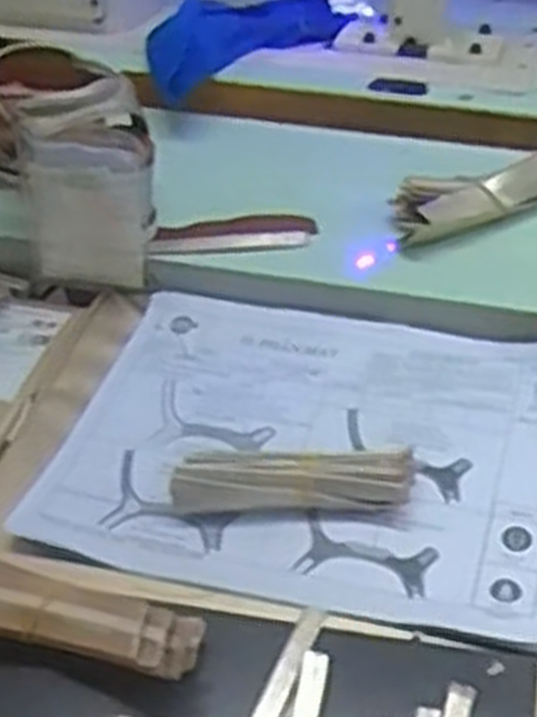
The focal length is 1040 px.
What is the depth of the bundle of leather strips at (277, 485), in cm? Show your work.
Endpoints: (168, 483), (413, 479)
Physical size ≈ 13.6 cm
Size in the image = sqrt((413 - 168)^2 + (483 - 479)^2) = 245 px
Distance = focal length * physical size / size in the image = 1040 * 13.6 / 245 = 57.7 cm
